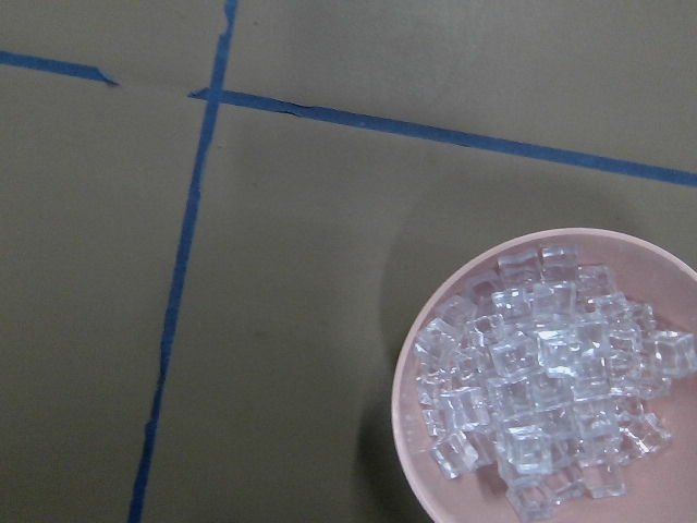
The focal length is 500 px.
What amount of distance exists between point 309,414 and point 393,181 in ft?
0.616

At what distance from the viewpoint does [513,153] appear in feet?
1.228

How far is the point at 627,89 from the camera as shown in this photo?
0.371 metres

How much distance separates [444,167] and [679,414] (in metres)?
0.227

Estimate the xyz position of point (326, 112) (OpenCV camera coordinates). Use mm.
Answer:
(-18, -110, 377)

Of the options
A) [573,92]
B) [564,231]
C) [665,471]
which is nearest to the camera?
[564,231]

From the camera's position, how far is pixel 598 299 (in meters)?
0.325

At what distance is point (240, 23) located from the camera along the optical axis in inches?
14.82

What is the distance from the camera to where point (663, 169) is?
372 millimetres

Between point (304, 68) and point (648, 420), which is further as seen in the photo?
point (304, 68)

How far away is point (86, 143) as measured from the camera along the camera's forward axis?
15.04 inches

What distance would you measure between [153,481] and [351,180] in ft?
0.910

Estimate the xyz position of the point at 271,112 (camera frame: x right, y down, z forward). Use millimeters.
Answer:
(-59, -110, 378)

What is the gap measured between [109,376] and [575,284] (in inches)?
13.54

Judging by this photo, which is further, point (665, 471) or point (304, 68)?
point (304, 68)

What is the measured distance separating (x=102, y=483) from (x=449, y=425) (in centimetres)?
27.1

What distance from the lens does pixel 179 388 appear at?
1.268ft

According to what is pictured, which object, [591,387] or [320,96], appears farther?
[320,96]

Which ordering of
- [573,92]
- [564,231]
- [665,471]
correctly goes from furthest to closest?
[573,92] → [665,471] → [564,231]

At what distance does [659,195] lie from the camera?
373mm

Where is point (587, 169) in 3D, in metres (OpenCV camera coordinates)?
(0.176, -0.067, 0.373)

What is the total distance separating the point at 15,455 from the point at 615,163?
20.11 inches

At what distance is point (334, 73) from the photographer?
37.6 centimetres
